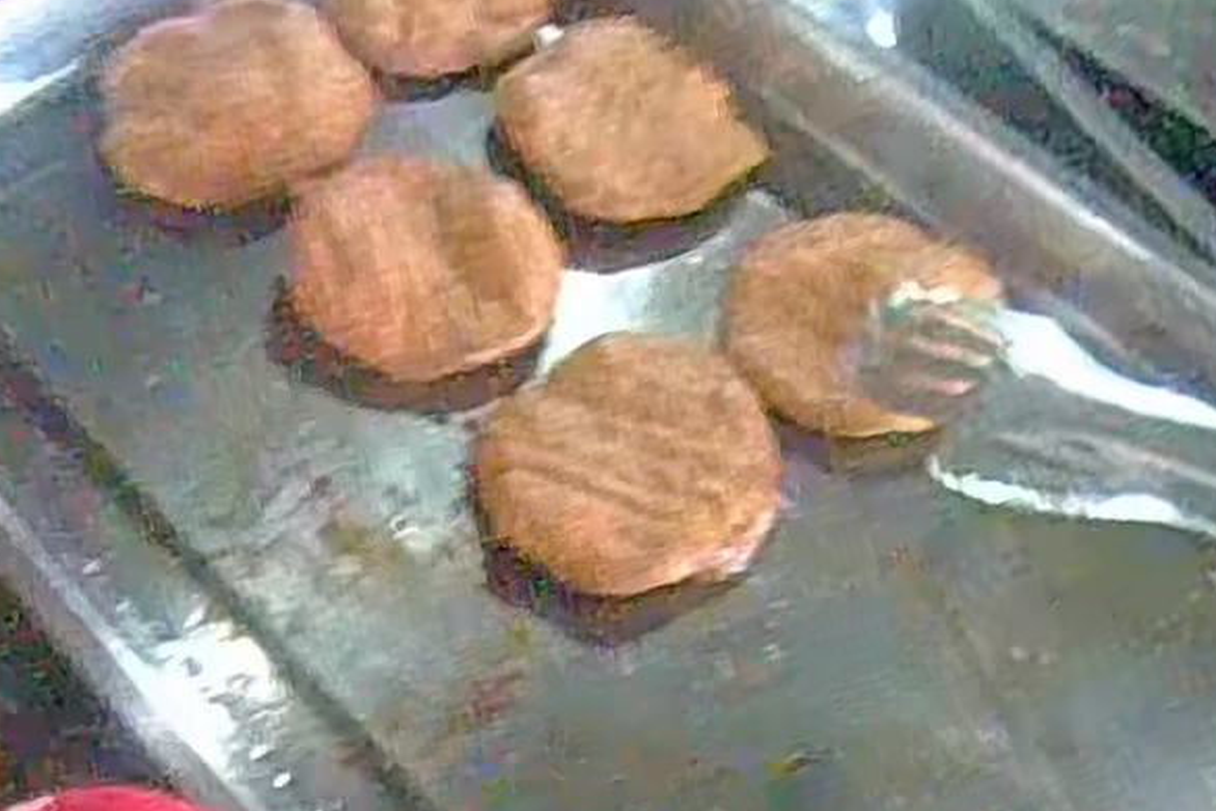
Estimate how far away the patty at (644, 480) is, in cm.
48.6
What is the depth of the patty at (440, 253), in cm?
52.0
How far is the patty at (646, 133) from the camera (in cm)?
56.3
